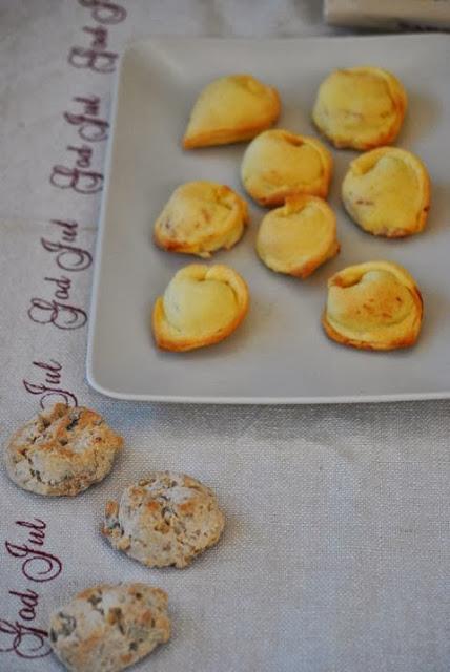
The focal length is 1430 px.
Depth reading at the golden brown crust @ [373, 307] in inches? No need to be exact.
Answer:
28 inches.
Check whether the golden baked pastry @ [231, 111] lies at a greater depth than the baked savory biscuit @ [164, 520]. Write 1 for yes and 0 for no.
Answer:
1
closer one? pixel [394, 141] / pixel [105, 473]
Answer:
Pixel [105, 473].
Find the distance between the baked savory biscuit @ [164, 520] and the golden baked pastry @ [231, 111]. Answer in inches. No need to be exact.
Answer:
10 inches.
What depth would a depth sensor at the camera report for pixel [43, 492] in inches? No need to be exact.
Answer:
26 inches.
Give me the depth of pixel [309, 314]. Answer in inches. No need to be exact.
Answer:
28 inches.
